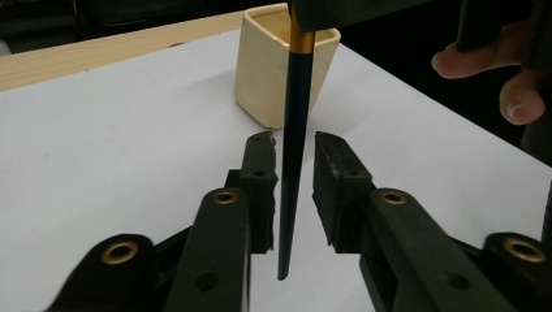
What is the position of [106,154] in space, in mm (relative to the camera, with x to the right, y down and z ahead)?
(-162, -1, 269)

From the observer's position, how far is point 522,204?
1.083 feet

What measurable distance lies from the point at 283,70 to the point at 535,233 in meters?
0.324

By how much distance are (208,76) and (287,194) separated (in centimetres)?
31.8

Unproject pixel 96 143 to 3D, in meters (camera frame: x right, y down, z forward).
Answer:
(-0.174, -0.011, 0.274)

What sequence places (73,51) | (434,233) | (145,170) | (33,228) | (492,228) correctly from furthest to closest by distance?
(73,51), (492,228), (145,170), (33,228), (434,233)

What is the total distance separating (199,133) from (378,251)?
26.4 cm

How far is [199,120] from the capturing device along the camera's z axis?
32.2cm

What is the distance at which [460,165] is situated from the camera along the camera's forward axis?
1.167 ft

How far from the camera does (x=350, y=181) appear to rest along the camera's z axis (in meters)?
0.080

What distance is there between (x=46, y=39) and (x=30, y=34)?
0.079 m

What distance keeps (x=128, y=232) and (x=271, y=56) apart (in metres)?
0.196

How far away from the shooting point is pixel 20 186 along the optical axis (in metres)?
0.232

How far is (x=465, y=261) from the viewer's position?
0.053m

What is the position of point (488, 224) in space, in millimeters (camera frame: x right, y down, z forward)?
(231, 75, 302)

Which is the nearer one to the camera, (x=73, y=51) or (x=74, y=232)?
(x=74, y=232)

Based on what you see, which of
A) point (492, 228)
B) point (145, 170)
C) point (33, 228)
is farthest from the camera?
point (492, 228)

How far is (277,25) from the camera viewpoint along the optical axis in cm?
31.1

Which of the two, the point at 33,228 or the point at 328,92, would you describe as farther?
the point at 328,92

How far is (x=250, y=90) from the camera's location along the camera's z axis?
31.1 centimetres

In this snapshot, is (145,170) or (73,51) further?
(73,51)

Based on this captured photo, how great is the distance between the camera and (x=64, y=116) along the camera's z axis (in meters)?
0.289

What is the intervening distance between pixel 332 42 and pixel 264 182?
23.2cm
